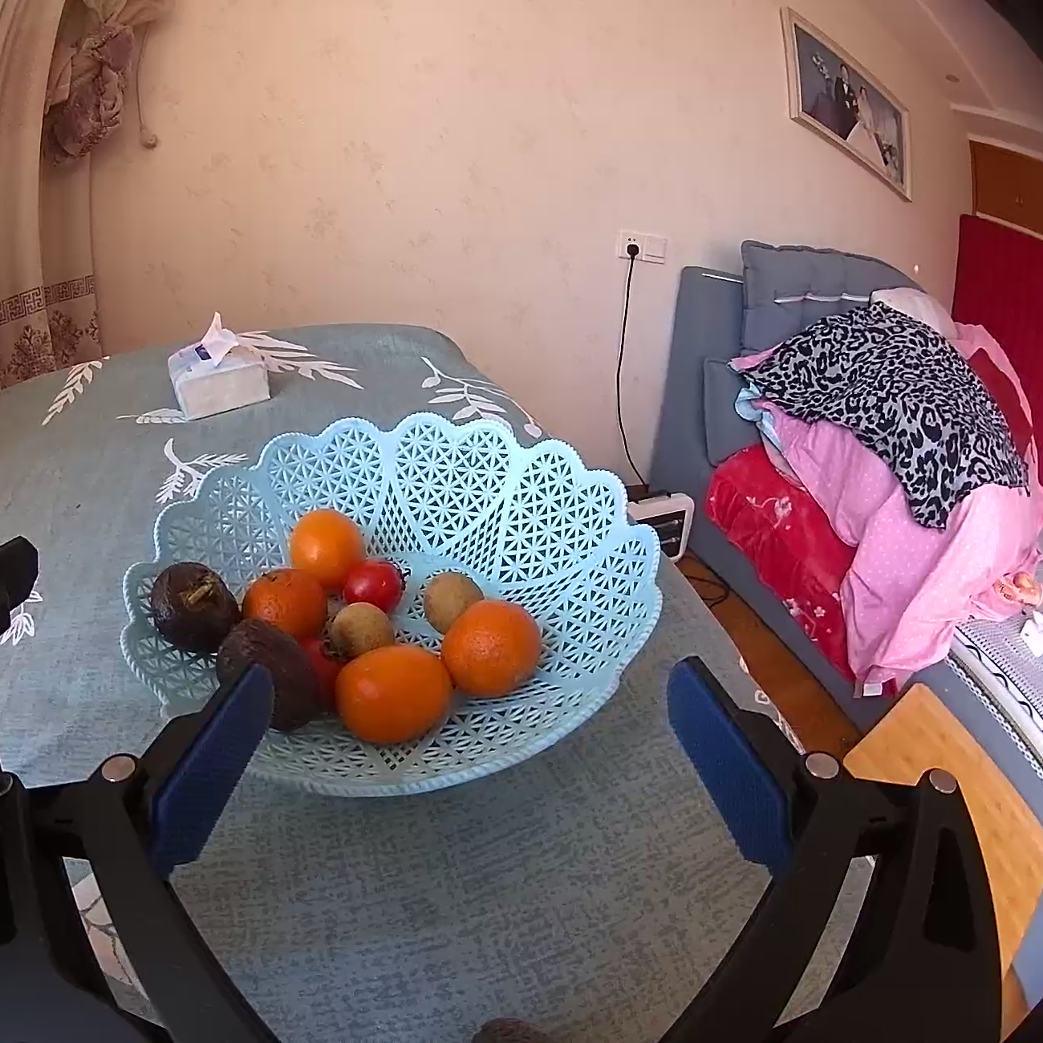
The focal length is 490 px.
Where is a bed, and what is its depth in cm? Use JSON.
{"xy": [765, 609], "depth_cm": 118.7}
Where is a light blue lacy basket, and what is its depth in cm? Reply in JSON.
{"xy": [518, 498], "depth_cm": 25.7}
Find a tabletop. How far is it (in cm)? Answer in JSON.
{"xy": [437, 897], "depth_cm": 11.5}
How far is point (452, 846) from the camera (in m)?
0.131
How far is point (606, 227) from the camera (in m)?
1.203
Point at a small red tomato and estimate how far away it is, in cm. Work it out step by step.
Position in the image: (375, 582)
Opposite edges: (346, 577), (403, 590)
Apparent size = √((403 - 346)² + (590 - 577)²) = 58 px
True size ≈ 2.6 cm
Depth = focal length · true size / apparent size = 490 · 2.6 / 58 = 22.0 cm
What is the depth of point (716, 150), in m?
1.101
